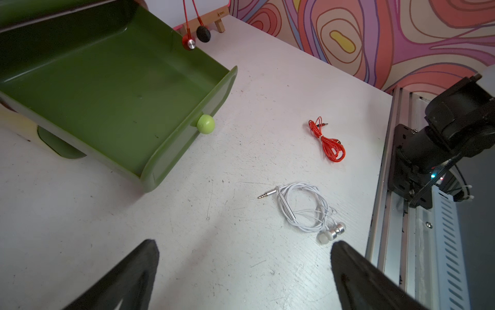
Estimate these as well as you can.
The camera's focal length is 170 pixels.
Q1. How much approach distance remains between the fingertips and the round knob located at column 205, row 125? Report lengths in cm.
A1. 14.1 cm forward.

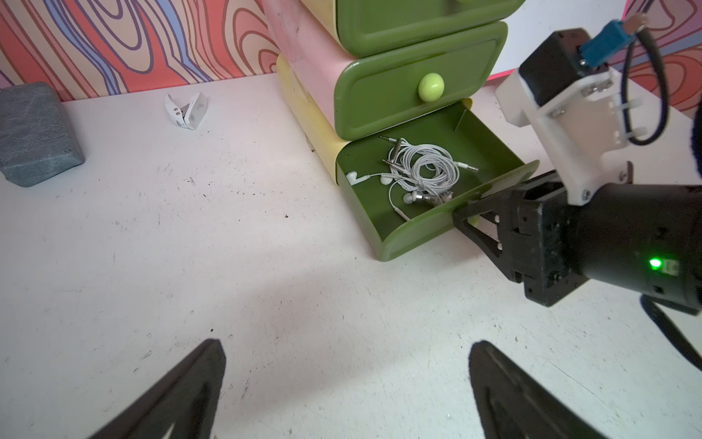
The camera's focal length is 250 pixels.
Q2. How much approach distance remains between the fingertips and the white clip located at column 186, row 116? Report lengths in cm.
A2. 30.1 cm forward.

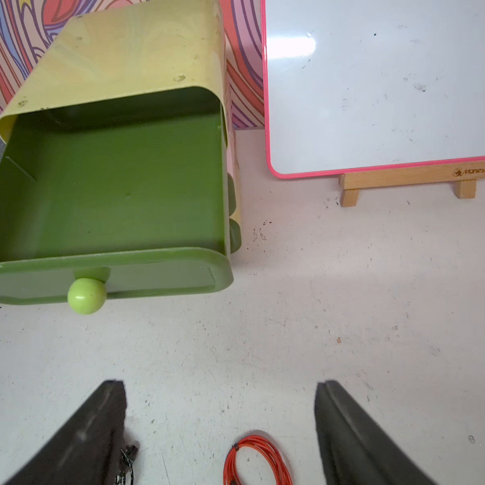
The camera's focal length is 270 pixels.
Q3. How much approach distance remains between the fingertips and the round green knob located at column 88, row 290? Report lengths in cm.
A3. 8.7 cm forward.

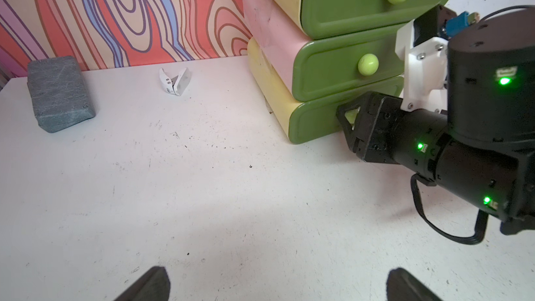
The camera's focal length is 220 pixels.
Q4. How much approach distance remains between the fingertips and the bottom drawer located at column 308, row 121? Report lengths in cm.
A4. 23.2 cm forward.

